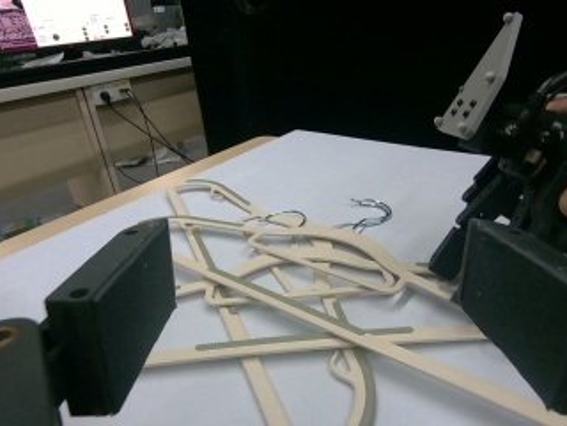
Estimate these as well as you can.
Input: need distance the point at (108, 203) to the point at (507, 215)
(A) 29.2 cm
(B) 51.7 cm
(C) 16.5 cm
Output: (B) 51.7 cm
Input: Need to know if the point at (132, 63) is further from the camera than the point at (507, 215).
(A) Yes
(B) No
Output: (A) Yes
Input: What's the spatial distance between the point at (36, 89) and the point at (132, 63)?
(A) 33.5 cm
(B) 17.4 cm
Output: (A) 33.5 cm
Input: Compute the norm of the vector from the point at (351, 196) to the point at (64, 149).
(A) 147.5 cm
(B) 249.1 cm
Output: (A) 147.5 cm
